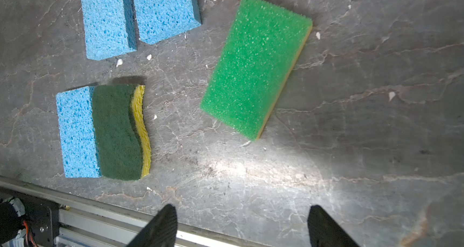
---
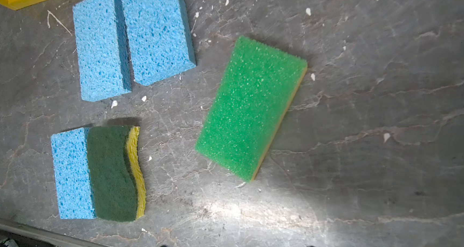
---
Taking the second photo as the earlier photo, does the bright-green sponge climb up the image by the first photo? yes
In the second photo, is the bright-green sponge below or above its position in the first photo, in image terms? below
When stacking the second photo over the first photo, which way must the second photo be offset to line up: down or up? up
